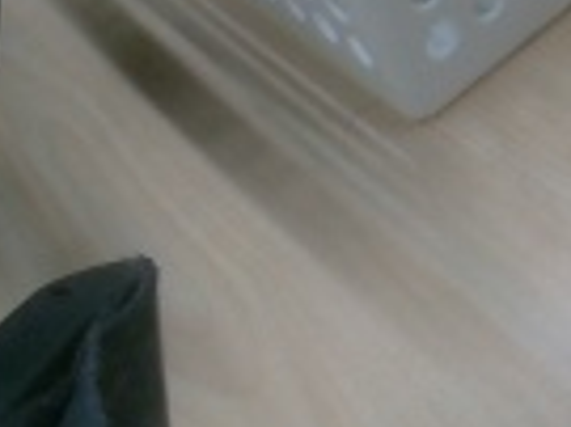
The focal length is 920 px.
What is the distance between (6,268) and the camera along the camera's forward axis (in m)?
0.260

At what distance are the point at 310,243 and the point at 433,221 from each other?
0.100 ft

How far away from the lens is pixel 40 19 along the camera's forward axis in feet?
1.080

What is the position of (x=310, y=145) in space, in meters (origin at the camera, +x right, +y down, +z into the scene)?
(0.007, -0.018, 0.242)

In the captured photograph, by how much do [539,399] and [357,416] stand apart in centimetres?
3.8

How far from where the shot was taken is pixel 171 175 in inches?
10.10

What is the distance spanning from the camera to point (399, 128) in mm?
233

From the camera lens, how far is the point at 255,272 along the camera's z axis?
22.5cm

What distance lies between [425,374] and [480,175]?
5.2 cm

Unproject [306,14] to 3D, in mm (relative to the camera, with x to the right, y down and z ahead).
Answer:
(6, -51, 239)

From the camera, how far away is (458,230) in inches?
8.18

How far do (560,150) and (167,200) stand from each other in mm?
104

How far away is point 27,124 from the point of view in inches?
11.63

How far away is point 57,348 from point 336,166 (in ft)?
0.521

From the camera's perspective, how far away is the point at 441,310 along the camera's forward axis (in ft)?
0.646

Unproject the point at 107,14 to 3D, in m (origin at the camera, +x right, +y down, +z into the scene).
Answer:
(-0.056, -0.065, 0.314)

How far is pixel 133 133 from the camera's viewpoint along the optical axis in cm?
27.3
